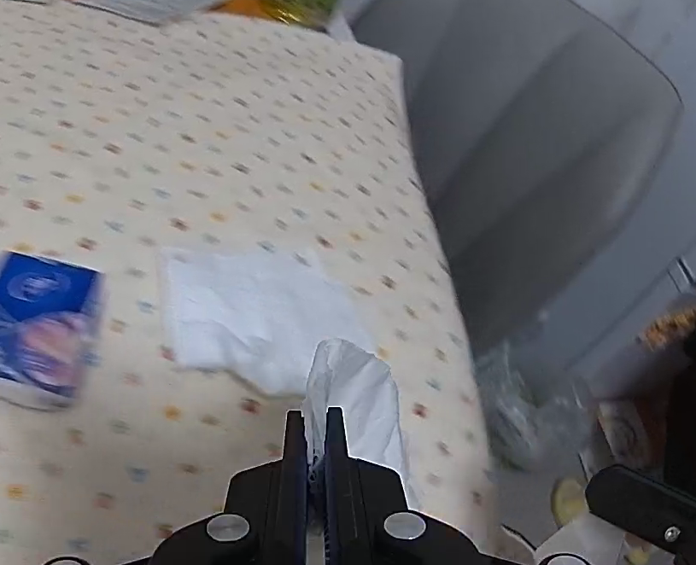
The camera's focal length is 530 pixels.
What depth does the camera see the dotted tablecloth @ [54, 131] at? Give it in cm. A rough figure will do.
Roughly 30 centimetres from the viewpoint.
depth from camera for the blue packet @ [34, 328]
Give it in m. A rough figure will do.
It's 0.19 metres away.
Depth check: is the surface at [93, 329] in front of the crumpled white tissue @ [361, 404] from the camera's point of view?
no
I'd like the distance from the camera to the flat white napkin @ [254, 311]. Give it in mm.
About 264 millimetres.
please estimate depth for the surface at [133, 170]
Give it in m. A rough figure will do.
The camera is 0.31 metres from the surface at [133, 170].
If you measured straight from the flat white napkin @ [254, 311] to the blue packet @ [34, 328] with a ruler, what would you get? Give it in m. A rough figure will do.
About 0.11 metres, straight-line.
